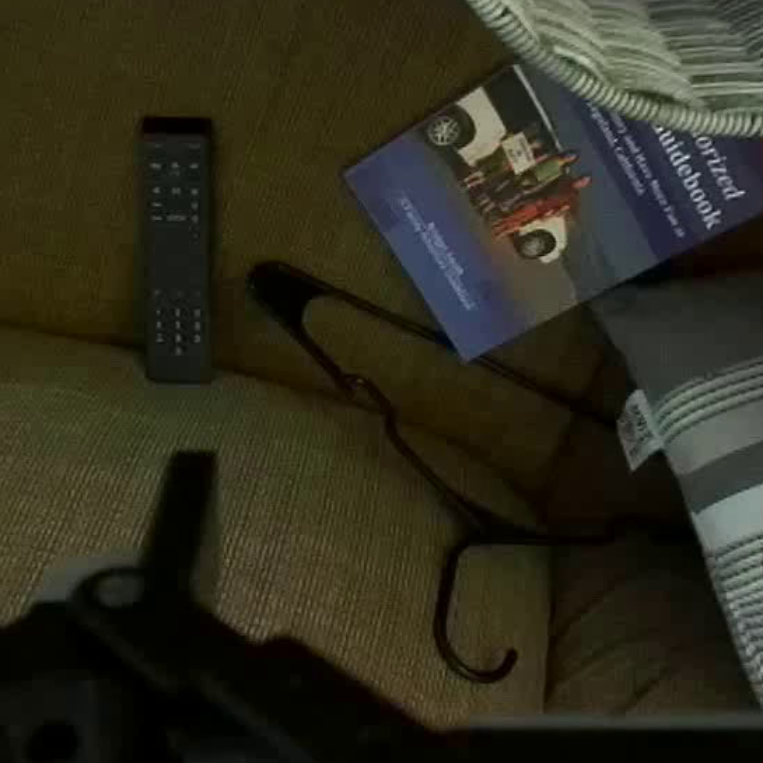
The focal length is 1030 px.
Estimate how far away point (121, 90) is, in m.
0.67
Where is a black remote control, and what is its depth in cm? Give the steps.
Pixel: (174, 137)
Edge pixels: (176, 118), (177, 382)
Size in pixels = √((177 − 176)² + (382 − 118)²) = 264 px
Real size ≈ 18.0 cm
Distance = focal length × real size ÷ size in pixels = 1030 × 18.0 ÷ 264 = 70.2 cm
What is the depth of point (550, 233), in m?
0.66
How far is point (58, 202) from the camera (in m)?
0.71
